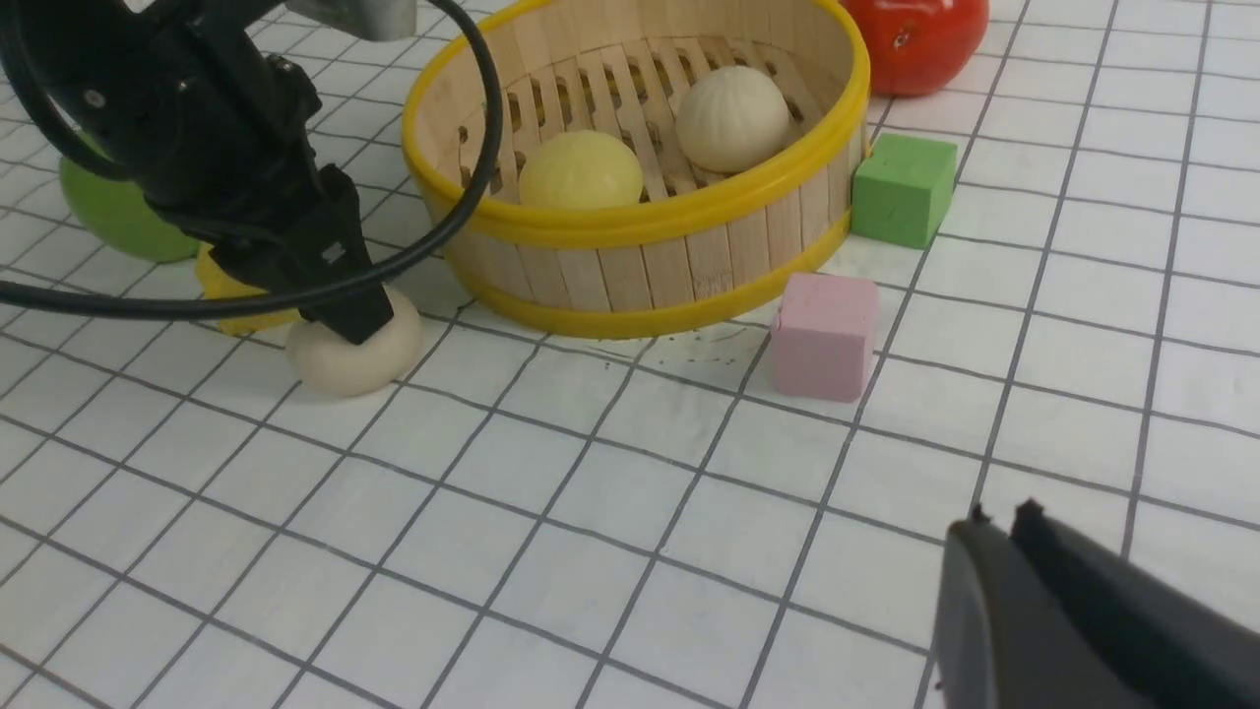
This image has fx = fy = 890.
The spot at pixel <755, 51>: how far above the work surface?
2.8 cm.

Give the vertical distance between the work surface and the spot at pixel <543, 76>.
2.7 cm.

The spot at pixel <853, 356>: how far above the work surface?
2.5 cm.

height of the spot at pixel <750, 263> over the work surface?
2.5 cm.

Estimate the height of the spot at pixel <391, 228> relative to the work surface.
0.0 cm.

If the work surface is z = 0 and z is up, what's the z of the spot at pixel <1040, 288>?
0.0 cm.

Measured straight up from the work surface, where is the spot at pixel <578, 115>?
2.6 cm.

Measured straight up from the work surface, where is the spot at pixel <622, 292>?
2.6 cm.

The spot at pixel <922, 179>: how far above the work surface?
3.3 cm.

